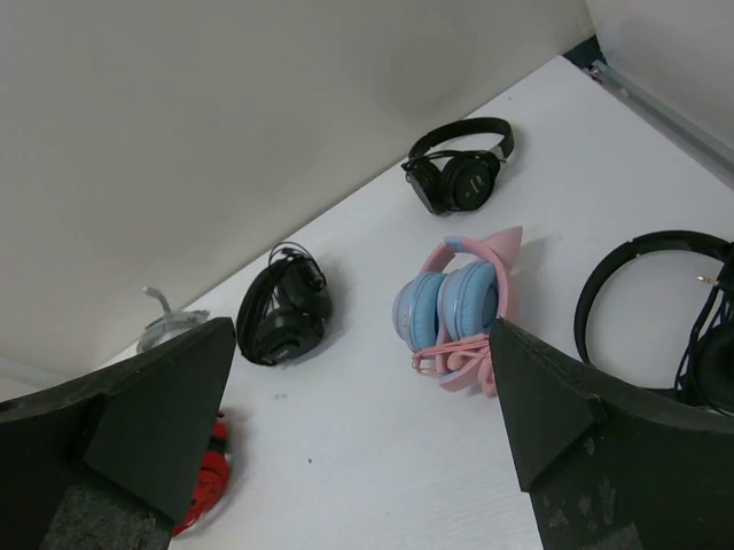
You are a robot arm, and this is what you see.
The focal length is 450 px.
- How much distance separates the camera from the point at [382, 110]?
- Approximately 67.3 centimetres.
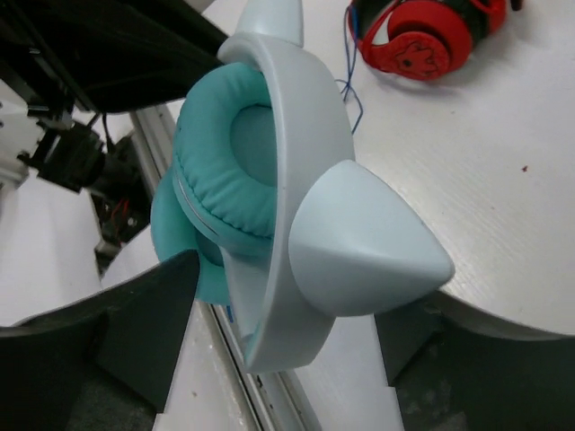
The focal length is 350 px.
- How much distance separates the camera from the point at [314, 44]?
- Approximately 48.1 centimetres.
